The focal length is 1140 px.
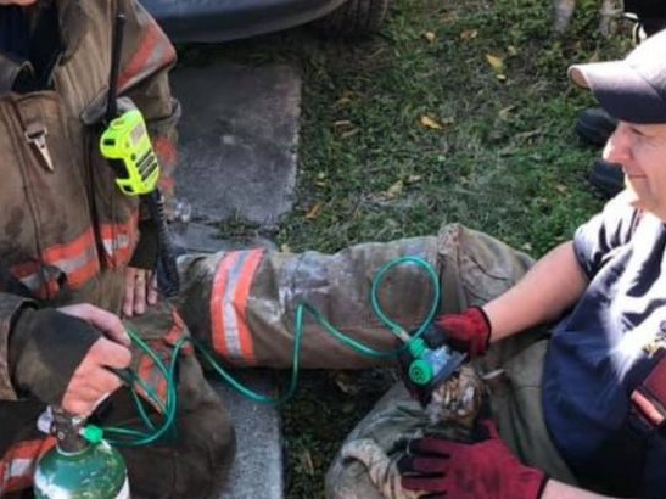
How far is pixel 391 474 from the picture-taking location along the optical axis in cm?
250

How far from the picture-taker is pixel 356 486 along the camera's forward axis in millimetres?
2578

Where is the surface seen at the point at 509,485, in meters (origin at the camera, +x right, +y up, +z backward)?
(0.35, -0.47, -2.29)

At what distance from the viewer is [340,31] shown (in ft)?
14.8

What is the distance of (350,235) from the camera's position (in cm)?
366

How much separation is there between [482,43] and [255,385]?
2.12 metres

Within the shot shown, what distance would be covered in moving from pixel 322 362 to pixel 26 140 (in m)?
1.04

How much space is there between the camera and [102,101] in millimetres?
2532

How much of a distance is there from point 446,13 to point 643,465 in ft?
9.58

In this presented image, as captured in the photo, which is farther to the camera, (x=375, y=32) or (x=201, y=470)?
(x=375, y=32)

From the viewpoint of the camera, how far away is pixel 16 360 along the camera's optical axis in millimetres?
2156

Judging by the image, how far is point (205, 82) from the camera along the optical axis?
4.32 m

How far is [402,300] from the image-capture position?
2.92 metres

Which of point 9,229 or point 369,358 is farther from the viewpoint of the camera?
point 369,358

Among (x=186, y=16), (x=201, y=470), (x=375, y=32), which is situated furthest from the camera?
(x=375, y=32)

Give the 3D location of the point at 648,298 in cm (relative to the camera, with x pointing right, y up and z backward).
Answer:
(65, -10, -233)

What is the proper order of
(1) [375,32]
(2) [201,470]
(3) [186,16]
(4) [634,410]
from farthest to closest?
(1) [375,32]
(3) [186,16]
(2) [201,470]
(4) [634,410]

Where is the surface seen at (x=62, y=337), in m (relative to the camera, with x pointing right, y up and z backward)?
(-0.51, -0.17, -2.14)

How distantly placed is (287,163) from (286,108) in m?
0.32

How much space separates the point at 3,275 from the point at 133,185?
336mm

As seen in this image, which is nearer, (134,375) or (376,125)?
(134,375)

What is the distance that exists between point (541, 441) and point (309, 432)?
2.35 ft

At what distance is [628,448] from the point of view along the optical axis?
2.32m
